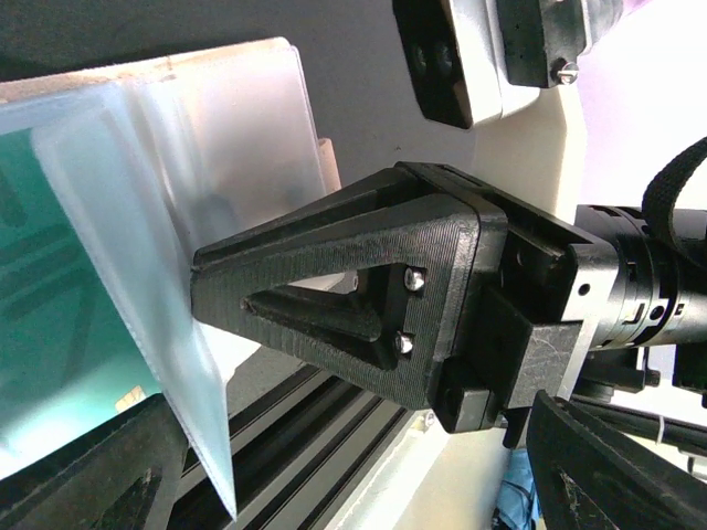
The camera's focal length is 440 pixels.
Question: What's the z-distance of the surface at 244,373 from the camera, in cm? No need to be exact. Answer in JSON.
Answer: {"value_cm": 17}

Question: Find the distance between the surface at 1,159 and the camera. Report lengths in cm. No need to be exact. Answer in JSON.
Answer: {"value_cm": 9}

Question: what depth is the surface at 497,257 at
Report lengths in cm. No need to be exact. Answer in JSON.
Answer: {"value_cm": 12}

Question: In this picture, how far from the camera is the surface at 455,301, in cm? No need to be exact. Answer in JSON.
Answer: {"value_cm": 12}

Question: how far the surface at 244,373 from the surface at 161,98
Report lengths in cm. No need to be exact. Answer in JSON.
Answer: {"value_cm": 10}

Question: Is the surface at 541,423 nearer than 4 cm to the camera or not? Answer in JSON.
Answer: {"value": false}

